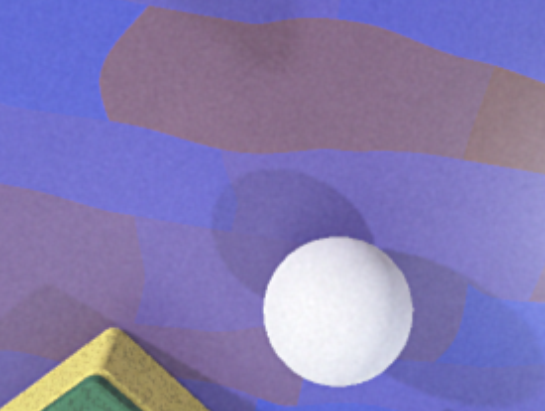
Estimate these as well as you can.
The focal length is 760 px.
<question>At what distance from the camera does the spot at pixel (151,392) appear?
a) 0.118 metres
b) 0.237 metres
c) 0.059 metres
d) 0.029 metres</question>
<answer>b</answer>
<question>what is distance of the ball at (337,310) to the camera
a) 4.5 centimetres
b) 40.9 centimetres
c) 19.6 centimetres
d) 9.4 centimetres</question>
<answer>c</answer>
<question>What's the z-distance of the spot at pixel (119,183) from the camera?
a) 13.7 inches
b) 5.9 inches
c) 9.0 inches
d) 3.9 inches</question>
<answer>c</answer>
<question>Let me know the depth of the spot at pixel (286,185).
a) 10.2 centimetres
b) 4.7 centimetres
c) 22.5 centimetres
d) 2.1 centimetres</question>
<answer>c</answer>
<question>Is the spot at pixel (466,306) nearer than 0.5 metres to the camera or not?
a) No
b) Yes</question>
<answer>b</answer>
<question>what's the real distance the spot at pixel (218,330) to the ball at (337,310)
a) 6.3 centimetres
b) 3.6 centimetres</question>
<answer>a</answer>
